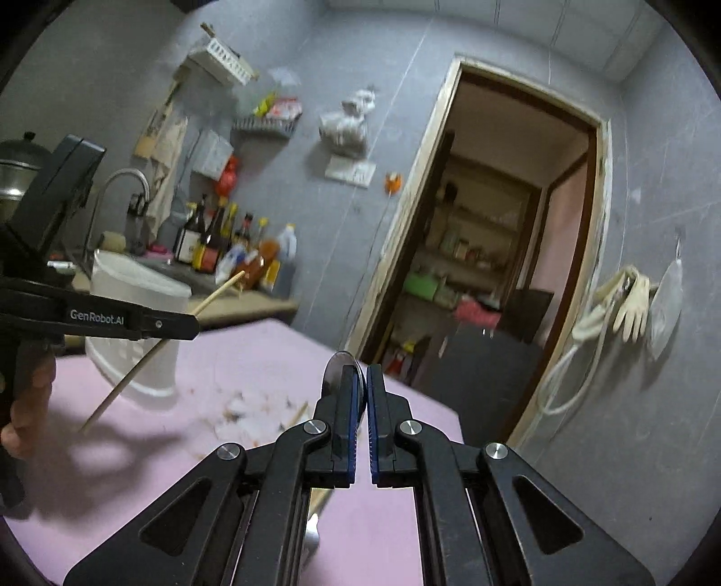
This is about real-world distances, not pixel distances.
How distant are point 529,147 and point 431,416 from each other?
2.231 metres

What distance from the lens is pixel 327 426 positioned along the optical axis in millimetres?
80

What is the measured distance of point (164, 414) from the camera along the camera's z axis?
0.219 metres

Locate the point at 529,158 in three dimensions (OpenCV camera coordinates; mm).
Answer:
(1428, -1183, 1756)

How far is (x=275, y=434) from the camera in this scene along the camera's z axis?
27.5cm

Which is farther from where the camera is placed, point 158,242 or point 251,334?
point 158,242

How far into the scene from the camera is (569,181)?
1303 millimetres

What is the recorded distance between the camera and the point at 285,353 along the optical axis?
1.638 ft

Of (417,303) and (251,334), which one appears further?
(417,303)

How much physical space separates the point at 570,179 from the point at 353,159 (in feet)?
4.896

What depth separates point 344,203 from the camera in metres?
0.916

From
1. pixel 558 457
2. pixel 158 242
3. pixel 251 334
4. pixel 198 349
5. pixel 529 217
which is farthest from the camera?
pixel 529 217

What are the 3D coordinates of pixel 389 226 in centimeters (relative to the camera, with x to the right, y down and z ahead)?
(10.4, -24.7, 89.2)

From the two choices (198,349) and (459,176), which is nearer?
(198,349)

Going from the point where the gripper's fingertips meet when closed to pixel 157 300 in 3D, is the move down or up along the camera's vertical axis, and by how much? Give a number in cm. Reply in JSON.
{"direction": "up", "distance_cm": 3.6}

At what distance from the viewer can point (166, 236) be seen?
0.834 metres

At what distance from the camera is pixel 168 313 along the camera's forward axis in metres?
0.153

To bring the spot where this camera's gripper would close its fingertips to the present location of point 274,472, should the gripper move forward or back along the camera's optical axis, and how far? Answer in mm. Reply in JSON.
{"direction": "back", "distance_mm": 71}

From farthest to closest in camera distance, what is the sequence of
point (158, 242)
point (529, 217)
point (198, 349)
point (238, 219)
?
point (529, 217), point (238, 219), point (158, 242), point (198, 349)

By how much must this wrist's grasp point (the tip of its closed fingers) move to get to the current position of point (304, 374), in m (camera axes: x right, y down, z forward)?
(-0.089, 0.088, 0.320)

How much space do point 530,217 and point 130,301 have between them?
2351mm

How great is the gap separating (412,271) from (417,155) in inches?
51.64

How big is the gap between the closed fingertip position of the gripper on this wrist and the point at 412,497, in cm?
21.3

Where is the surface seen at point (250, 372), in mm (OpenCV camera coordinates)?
(-162, 108, 387)

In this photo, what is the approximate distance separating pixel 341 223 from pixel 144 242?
709 mm

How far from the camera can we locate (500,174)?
1.858m

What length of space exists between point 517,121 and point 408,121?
130.7cm
